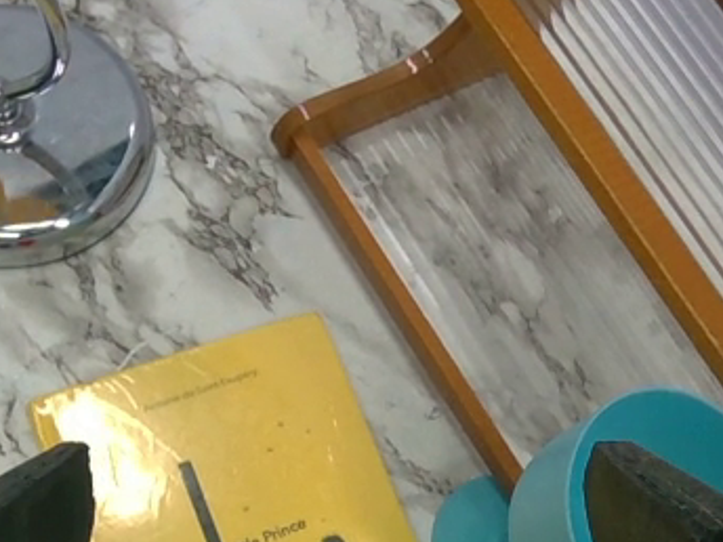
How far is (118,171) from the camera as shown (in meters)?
0.432

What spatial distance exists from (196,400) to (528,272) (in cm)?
20.8

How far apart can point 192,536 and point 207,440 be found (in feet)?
0.150

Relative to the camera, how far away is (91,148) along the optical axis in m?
0.433

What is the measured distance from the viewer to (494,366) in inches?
17.98

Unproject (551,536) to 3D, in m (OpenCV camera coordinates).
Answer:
(0.064, 0.089, 0.270)

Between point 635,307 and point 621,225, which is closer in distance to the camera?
point 621,225

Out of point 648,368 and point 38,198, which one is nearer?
point 38,198

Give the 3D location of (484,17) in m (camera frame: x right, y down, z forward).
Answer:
(0.049, -0.100, 0.338)

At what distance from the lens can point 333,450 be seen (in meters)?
0.402

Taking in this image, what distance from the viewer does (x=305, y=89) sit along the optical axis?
1.646ft

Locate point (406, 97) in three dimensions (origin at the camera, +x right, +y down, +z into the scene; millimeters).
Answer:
(26, -99, 491)

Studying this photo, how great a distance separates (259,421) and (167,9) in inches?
10.06

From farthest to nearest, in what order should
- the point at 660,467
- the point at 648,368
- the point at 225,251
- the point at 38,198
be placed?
the point at 648,368 → the point at 225,251 → the point at 38,198 → the point at 660,467

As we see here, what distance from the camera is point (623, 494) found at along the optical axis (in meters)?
0.125

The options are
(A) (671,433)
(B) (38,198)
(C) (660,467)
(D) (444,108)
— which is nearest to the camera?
(C) (660,467)

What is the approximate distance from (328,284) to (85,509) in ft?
1.034

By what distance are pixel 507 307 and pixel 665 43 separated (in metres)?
0.159

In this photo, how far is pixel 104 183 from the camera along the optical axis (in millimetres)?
427

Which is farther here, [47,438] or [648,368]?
[648,368]

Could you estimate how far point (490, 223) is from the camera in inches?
19.42

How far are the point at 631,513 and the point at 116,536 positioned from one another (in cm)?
29.6

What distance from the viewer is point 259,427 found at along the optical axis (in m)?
0.397
